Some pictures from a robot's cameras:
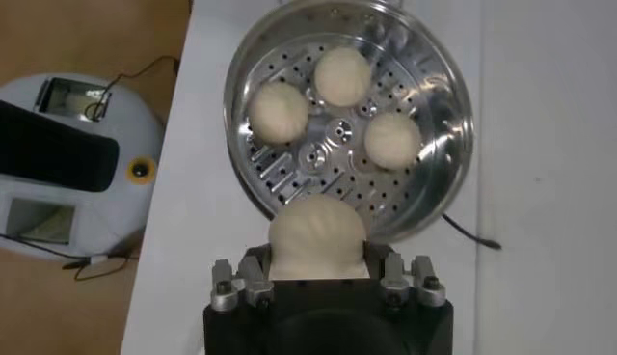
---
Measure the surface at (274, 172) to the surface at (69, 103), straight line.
104.6 cm
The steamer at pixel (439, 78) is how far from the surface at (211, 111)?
37.0 cm
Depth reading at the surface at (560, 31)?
52.6 cm
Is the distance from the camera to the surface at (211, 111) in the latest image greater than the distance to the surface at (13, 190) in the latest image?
Nope
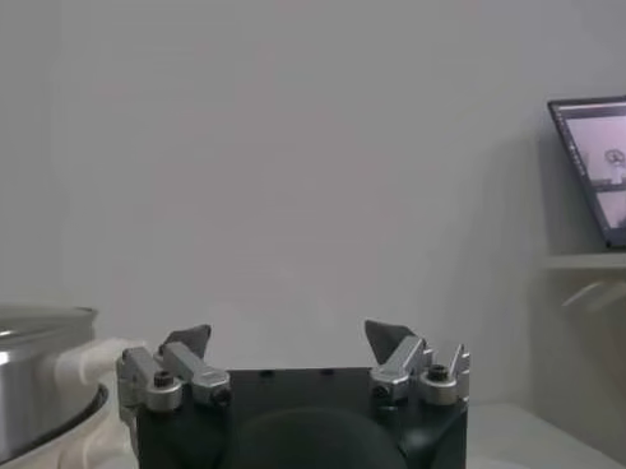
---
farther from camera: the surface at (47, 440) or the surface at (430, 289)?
The surface at (430, 289)
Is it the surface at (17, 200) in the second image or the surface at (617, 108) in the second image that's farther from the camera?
The surface at (617, 108) in the second image
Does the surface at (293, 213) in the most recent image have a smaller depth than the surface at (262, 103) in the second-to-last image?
Nope
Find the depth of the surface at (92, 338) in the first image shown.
111.5 cm
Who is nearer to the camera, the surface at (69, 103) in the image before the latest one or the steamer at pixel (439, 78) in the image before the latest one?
The steamer at pixel (439, 78) in the image before the latest one
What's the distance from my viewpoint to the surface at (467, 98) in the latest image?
74.3 cm
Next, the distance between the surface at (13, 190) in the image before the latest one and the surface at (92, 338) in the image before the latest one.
57.4 cm
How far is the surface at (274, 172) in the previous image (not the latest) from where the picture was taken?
40.7 cm
